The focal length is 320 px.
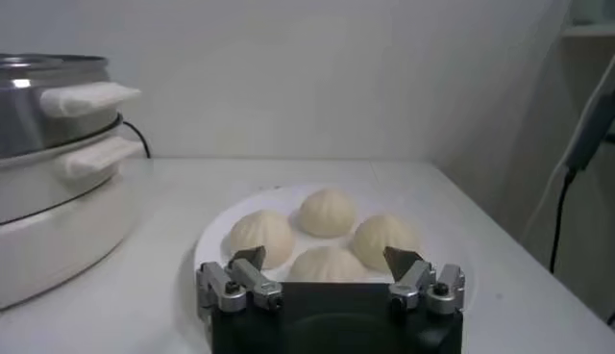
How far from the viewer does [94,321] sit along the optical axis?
304 mm

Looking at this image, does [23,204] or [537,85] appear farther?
[537,85]

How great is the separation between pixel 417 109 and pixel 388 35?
0.495ft

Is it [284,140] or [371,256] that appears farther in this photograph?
[284,140]

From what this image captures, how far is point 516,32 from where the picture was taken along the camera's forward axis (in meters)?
0.567

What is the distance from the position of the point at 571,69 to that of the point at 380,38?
37.3cm

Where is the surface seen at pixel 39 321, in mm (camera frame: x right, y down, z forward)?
(-260, 137, 300)

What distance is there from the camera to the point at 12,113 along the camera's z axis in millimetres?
259

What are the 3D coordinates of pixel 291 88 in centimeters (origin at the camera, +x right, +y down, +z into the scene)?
(-3.7, -17.1, 60.5)

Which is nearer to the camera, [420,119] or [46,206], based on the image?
[46,206]

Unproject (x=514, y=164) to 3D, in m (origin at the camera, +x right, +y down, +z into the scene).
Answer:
(0.436, -0.029, 0.670)

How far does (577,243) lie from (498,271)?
1.719ft

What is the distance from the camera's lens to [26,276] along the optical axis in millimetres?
296

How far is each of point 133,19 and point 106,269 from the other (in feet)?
1.447

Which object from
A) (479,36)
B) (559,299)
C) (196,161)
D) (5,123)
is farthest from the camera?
(196,161)

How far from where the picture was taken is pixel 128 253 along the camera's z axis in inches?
15.81

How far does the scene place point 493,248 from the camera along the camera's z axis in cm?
43.3

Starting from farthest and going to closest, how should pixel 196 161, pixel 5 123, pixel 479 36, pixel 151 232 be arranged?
1. pixel 196 161
2. pixel 479 36
3. pixel 151 232
4. pixel 5 123

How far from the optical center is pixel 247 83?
600mm

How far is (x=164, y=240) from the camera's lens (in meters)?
0.428

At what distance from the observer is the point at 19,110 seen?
0.263 m

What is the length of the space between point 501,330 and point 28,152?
46.8cm

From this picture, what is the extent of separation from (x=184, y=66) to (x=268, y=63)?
0.158m
